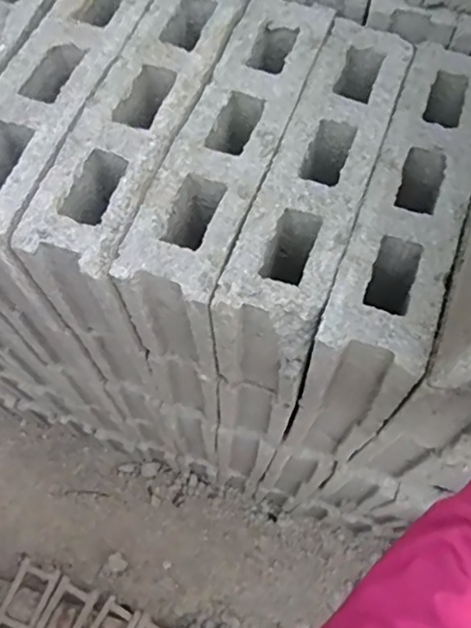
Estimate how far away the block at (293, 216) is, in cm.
64.0
